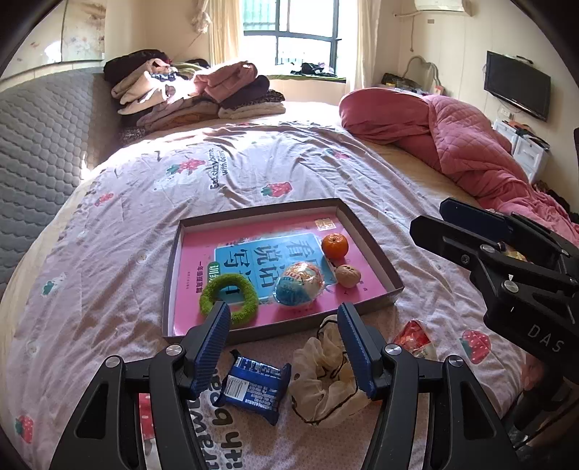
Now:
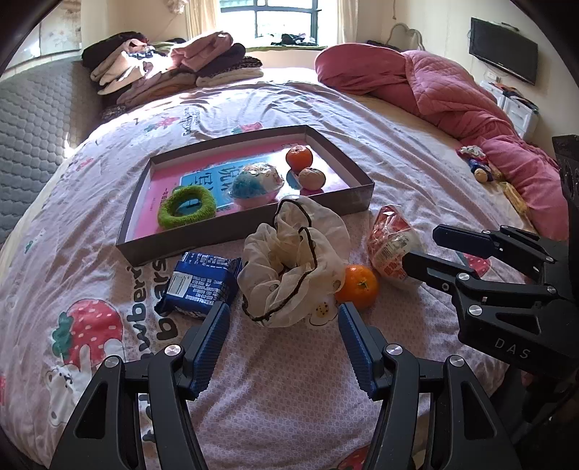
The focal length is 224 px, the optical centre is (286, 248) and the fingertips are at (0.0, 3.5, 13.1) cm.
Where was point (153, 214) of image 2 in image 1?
[190, 294]
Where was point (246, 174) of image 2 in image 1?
[293, 281]
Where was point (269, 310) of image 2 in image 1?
[319, 417]
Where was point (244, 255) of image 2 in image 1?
[294, 366]
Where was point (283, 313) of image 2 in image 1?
[328, 419]
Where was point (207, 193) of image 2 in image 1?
[249, 286]
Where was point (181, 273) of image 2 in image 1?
[238, 379]
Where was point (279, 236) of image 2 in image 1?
[325, 353]
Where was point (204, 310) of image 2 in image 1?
[262, 412]
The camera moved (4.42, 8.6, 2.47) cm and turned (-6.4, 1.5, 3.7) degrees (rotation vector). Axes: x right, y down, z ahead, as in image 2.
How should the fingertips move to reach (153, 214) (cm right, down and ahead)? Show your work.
Same point in image 1: (190, 294)
Lens distortion: too large to triangulate
Estimated depth ≈ 26.3 cm
Right of the camera ≈ -18.0 cm
Down from the camera ≈ -4.6 cm
Offset = (right, down, depth) − fingertips = (-18.0, -4.6, 26.3) − (0.0, 3.5, 13.1) = (-18.0, -8.1, 13.2) cm
Is that point where the fingertips would close? no
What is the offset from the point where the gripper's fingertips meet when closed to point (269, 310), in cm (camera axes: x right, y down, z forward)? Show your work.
Same point in image 1: (319, 417)
Lens distortion: too large to triangulate
Estimated depth ≈ 14.3 cm
Right of the camera = (x − centre x) × depth ÷ focal length = (269 − 286) × 14.3 ÷ 224 = -1.1 cm
Down from the camera = (y − centre y) × depth ÷ focal length = (310 − 248) × 14.3 ÷ 224 = 4.0 cm
Offset = (right, down, depth) − fingertips = (-1.1, 4.0, 14.3) − (0.0, 3.5, 13.1) = (-1.1, 0.5, 1.2) cm
Is that point where the fingertips would close? maybe
